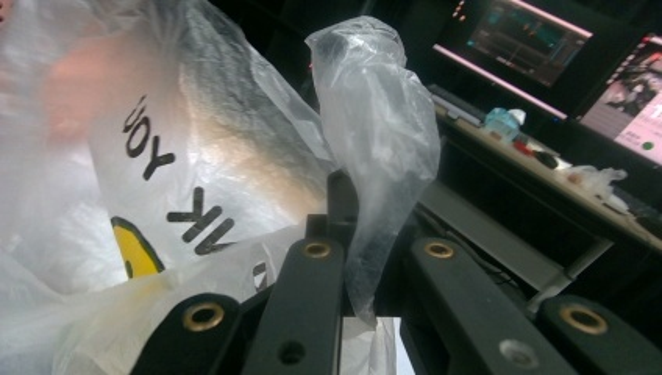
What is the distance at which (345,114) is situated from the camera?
0.09m

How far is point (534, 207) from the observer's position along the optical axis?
1446mm

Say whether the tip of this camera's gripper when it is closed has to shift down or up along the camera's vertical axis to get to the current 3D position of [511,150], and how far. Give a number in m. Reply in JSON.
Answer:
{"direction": "up", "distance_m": 0.120}

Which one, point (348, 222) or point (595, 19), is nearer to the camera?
point (348, 222)

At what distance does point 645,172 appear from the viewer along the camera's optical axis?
3.893 ft

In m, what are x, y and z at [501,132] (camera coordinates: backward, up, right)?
(-1.153, 0.188, 0.585)

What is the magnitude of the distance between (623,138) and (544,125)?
0.835 ft

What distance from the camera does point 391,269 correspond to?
0.263 feet

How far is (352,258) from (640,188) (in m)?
1.58

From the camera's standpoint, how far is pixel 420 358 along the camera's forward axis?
6.7 centimetres

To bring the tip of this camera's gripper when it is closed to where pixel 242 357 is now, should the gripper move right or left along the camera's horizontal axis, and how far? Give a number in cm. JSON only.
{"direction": "left", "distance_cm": 2.4}

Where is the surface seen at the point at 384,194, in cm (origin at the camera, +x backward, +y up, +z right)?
(-8.1, -0.2, 1.3)

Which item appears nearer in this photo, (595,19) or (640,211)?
(640,211)

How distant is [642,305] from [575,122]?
90.7cm

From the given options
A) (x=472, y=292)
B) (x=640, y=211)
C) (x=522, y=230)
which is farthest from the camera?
(x=522, y=230)

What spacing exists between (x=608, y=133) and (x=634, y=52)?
0.905 ft

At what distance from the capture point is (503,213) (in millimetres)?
1528

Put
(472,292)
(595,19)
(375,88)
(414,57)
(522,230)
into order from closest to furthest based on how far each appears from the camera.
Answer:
(472,292) → (375,88) → (595,19) → (522,230) → (414,57)

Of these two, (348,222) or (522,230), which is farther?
(522,230)

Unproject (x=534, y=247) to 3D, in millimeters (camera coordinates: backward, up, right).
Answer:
(-1494, -268, 905)

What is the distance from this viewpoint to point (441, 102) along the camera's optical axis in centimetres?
121.0

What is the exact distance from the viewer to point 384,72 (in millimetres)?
85

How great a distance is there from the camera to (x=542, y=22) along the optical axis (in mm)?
1264

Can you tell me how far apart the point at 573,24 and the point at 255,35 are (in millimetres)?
1210

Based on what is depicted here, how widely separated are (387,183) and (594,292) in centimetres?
198.8

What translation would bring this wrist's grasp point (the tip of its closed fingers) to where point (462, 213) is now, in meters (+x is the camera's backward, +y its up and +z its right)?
(-1.509, -0.118, 0.625)

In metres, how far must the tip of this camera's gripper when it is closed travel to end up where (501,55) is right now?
1.51
